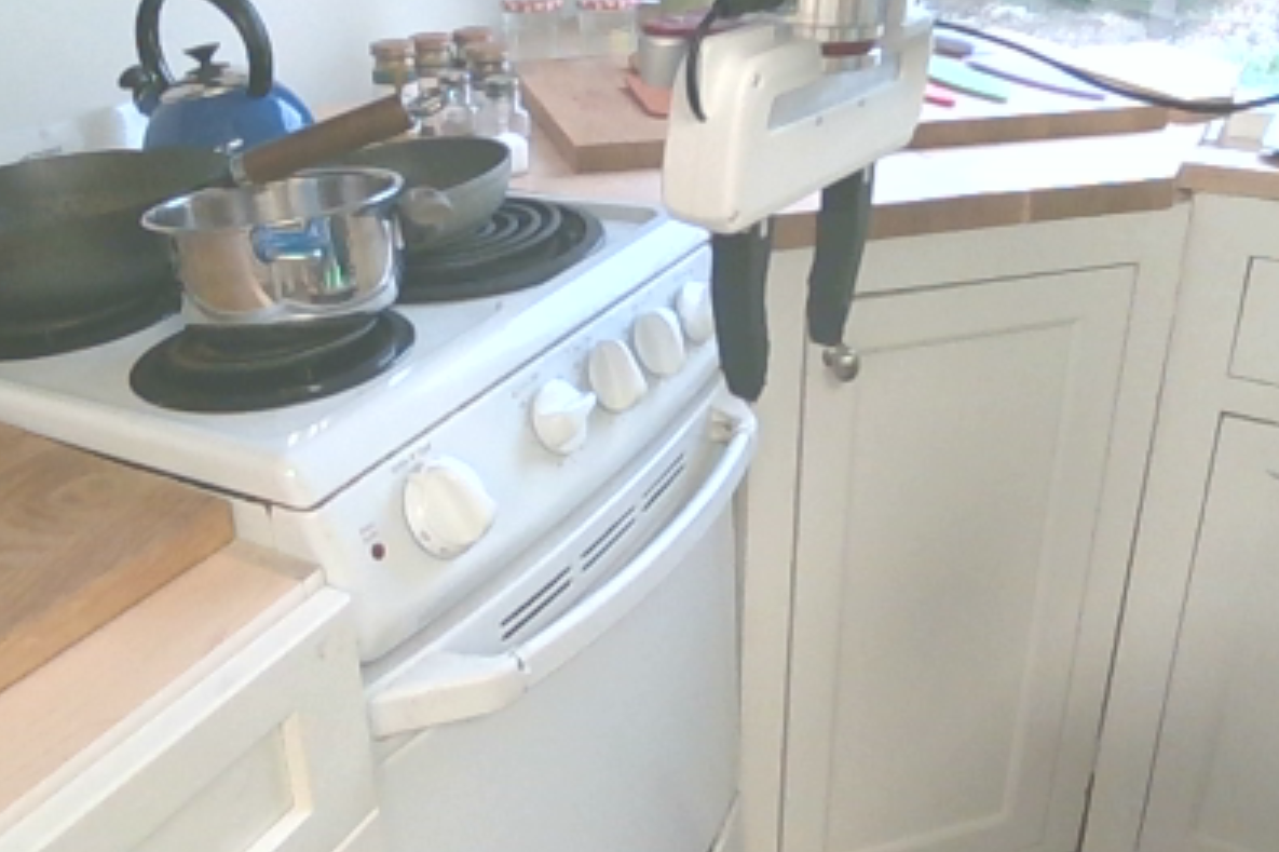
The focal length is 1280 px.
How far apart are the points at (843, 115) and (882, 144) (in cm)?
5.4
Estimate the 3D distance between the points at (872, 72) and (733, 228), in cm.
11.7
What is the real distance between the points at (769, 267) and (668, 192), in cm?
7.4
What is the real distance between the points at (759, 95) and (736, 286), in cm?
9.9
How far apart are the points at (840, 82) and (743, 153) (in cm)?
9.3
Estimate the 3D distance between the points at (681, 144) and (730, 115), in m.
0.026
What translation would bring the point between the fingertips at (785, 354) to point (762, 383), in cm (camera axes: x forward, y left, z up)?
-4.0, 1.8, -1.3
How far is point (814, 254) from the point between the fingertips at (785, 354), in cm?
5.8
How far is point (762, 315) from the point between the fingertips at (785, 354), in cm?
6.4
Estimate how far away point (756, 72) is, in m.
0.524
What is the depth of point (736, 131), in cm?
52.4
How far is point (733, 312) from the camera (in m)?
0.602
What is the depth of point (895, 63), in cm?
63.7
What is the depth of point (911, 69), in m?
0.648
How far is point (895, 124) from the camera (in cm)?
64.9
